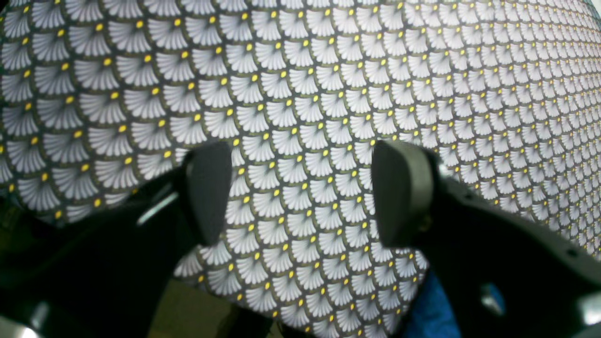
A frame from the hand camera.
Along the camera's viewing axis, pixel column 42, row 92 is 186 mm out.
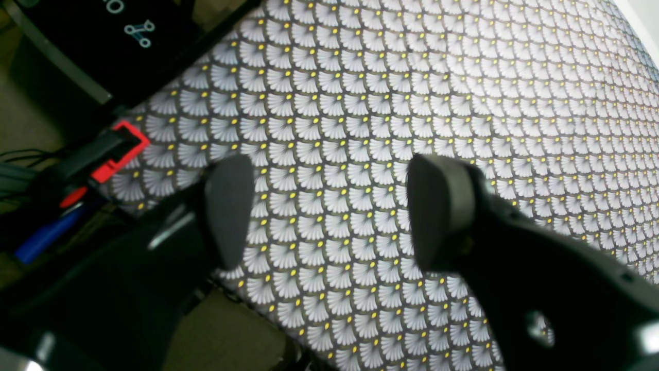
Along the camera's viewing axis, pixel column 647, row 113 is 445 mm out.
